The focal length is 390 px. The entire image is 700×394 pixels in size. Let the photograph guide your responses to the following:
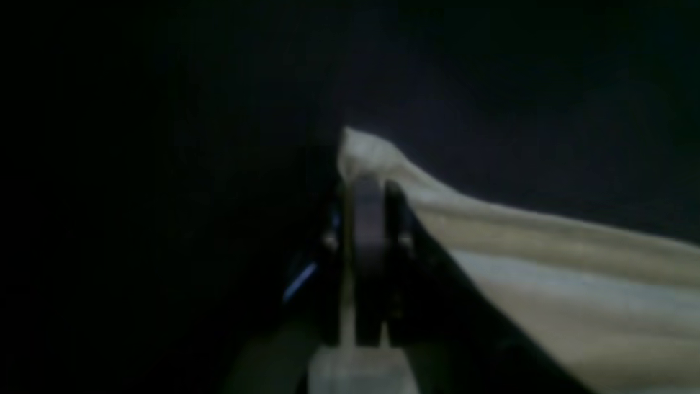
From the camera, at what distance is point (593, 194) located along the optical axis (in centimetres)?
16.4

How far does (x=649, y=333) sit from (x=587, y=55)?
124 millimetres

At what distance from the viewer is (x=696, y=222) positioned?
17.5 cm

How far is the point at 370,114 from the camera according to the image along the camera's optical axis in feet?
0.472

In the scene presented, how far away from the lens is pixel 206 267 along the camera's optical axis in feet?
0.439

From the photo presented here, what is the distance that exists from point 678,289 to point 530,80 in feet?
0.381

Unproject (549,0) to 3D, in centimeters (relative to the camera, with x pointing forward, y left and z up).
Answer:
(15.7, -7.9, 7.7)

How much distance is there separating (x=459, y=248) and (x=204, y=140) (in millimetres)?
100

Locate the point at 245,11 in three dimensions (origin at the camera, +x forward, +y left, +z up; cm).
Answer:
(13.4, 3.4, 6.0)

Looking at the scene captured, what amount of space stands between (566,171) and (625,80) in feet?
0.156

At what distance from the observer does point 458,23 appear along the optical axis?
0.150 meters

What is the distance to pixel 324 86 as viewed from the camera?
140mm

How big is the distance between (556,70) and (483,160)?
1.89 inches

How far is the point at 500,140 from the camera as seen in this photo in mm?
155

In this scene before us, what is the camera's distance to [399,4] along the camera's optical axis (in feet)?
0.473

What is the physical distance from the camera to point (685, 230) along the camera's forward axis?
0.174 m

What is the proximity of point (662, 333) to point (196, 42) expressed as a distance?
22.2 cm

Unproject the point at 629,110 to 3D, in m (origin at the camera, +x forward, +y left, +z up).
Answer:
(0.167, -0.119, 0.037)
